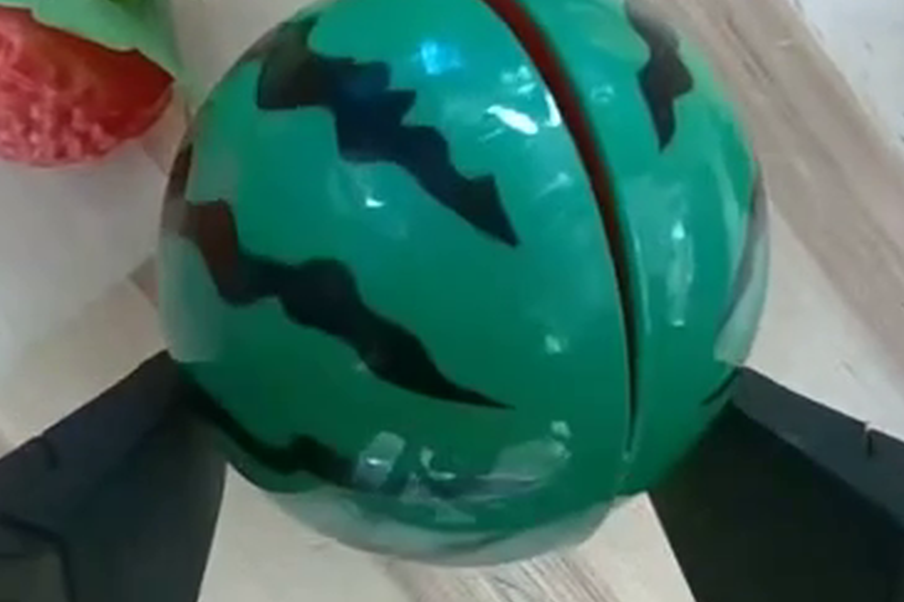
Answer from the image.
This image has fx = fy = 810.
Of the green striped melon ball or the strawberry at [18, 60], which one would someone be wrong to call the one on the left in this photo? the green striped melon ball
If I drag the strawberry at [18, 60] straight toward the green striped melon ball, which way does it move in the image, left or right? right
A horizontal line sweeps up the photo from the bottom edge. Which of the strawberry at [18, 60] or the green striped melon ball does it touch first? the green striped melon ball
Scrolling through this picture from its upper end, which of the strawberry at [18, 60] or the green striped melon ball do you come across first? the strawberry
